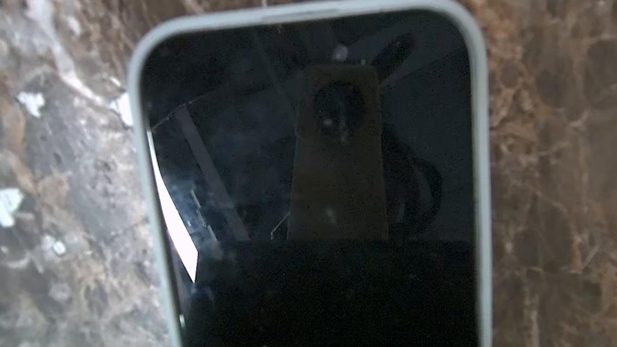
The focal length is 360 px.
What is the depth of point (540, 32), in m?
0.085
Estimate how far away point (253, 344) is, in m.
0.092
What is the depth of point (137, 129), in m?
0.086
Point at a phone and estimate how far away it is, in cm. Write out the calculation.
Pixel: (312, 112)
Endpoints: (158, 256), (490, 248)
Size in the image = sqrt((490 - 158)**2 + (256 - 248)**2) = 332 px
True size ~ 8.3 cm
Depth = focal length * true size / size in the image = 360 * 8.3 / 332 = 9.0 cm
